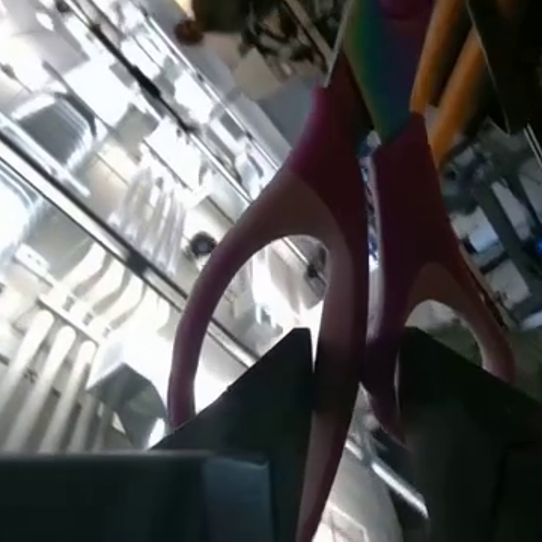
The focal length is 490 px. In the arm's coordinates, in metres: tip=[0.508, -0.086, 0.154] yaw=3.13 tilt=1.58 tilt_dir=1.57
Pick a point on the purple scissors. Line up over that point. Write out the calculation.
Purple scissors: pixel (350, 286)
Where the gripper would land: (443, 296)
Gap right in the image ≈ -0.017 m
Gap up in the image ≈ 0.006 m
Image right, in the arm's axes = (cos(yaw), sin(yaw)) = (cos(3.13), sin(3.13)) = (-1.000, 0.012)
Image up, in the arm's axes = (-sin(yaw), cos(yaw)) = (-0.012, -1.000)
Move = gap right × image right + gap up × image up = -0.017 × (-1.000, 0.012) + 0.006 × (-0.012, -1.000) = (0.017, -0.006) m
Goal = tip + move = (0.508, -0.086) + (0.017, -0.006) = (0.525, -0.092) m
Length of the move = √(0.017² + (-0.006)²) = 0.018 m
Lined up already (within 0.02 m)? 0.018 < 0.02, so yes
